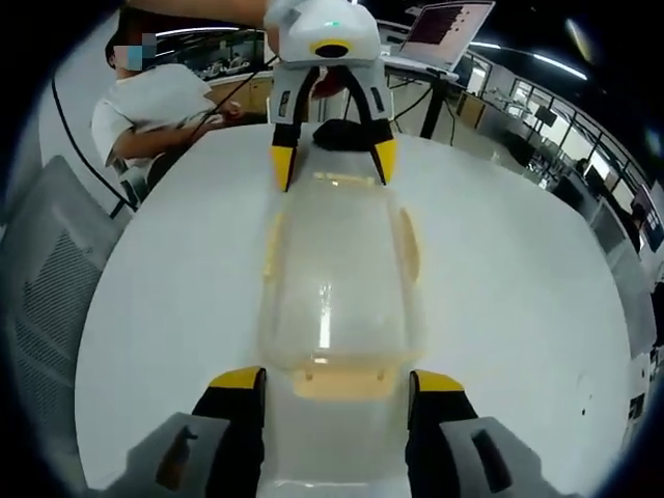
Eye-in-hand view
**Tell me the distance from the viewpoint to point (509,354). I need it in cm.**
13.3cm

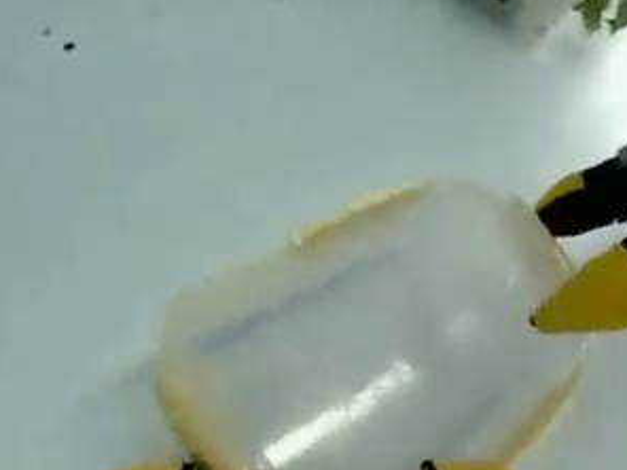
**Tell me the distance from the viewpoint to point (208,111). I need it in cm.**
28.6cm

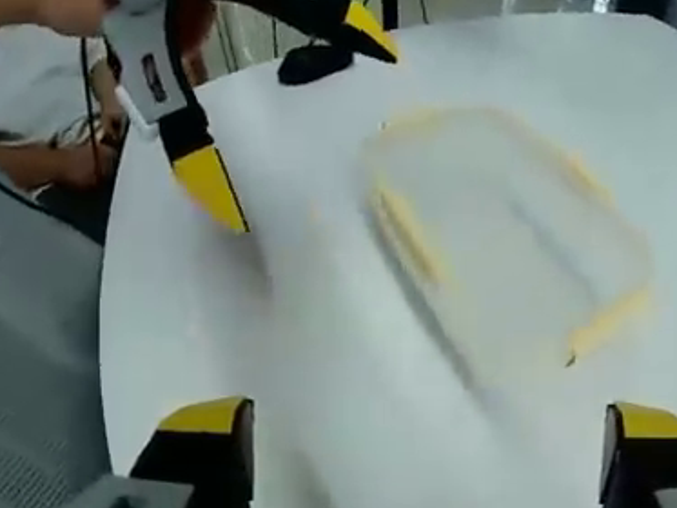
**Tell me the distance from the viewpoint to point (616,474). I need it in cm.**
6.4cm

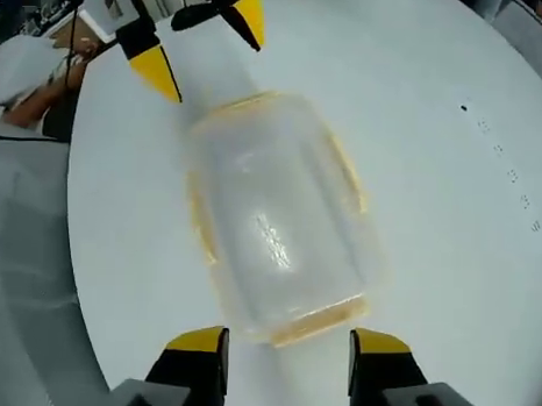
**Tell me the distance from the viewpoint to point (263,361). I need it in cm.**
18.9cm

